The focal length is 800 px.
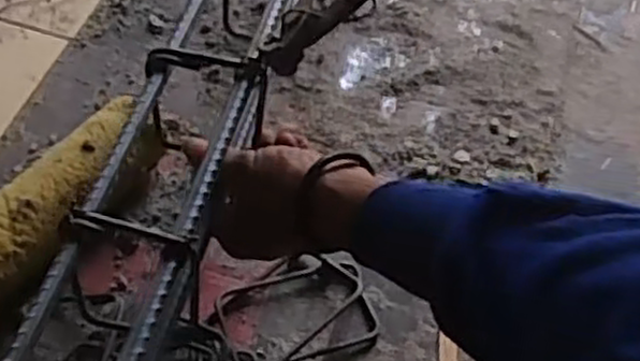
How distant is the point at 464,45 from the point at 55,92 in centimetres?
40.3

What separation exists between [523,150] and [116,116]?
1.179ft

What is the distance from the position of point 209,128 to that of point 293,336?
221 millimetres

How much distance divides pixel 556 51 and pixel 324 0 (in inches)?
18.12

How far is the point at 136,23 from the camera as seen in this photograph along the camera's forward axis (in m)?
0.795

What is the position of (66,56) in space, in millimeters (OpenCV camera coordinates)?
(-244, -119, 752)

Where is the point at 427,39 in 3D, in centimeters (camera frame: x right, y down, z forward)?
(10.5, -14.0, 82.3)

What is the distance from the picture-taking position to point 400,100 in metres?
0.763

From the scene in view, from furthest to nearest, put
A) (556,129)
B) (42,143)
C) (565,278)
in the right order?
1. (556,129)
2. (42,143)
3. (565,278)

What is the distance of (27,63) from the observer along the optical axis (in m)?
0.741

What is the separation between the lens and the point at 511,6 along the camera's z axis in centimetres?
86.4

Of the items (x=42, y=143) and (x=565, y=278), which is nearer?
(x=565, y=278)

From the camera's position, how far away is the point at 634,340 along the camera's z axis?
332 mm

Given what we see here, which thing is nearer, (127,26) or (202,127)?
(202,127)

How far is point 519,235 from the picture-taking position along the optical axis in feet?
1.180

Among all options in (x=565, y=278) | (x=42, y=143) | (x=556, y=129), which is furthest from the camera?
(x=556, y=129)

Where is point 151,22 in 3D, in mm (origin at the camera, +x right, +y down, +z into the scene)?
(-170, -159, 800)

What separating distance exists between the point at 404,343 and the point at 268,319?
10.3cm

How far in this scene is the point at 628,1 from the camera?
893 mm

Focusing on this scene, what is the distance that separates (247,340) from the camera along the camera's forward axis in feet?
1.906

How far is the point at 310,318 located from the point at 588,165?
0.990ft

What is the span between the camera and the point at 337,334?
1.961ft
